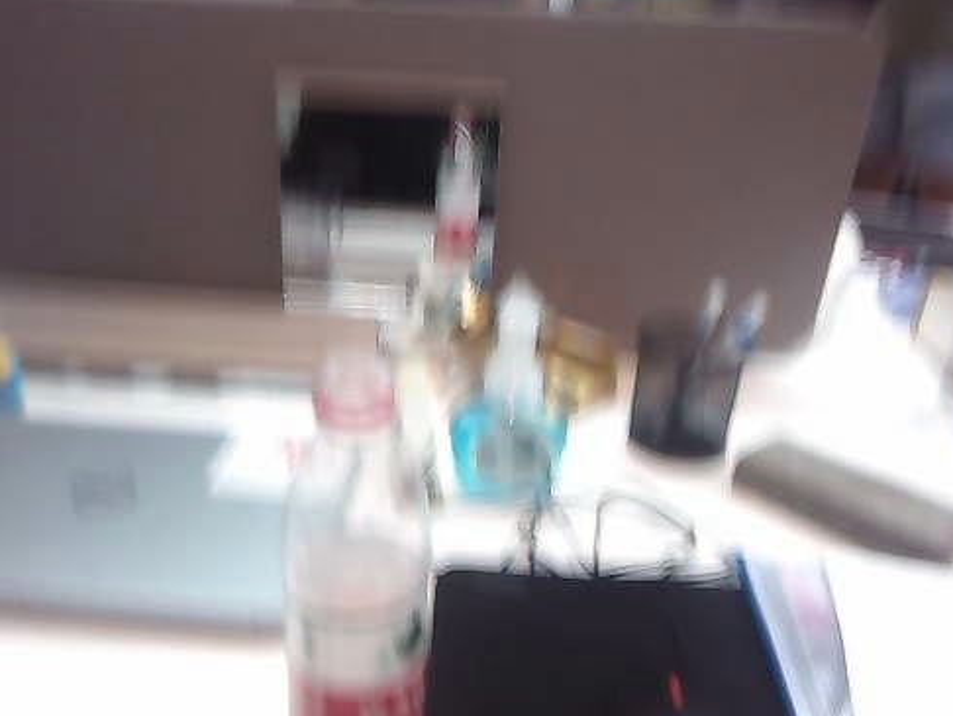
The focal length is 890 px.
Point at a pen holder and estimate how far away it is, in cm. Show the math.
Position in the image: (683, 385)
Endpoints: (679, 456), (693, 324)
Size in pixels = sqrt((693 - 679)^2 + (456 - 324)^2) = 133 px
Physical size ≈ 11.4 cm
Distance from the camera = focal length * physical size / size in pixels = 890 * 11.4 / 133 = 76.3 cm
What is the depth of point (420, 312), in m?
0.858
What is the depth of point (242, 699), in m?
0.483
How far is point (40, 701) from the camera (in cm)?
47.4
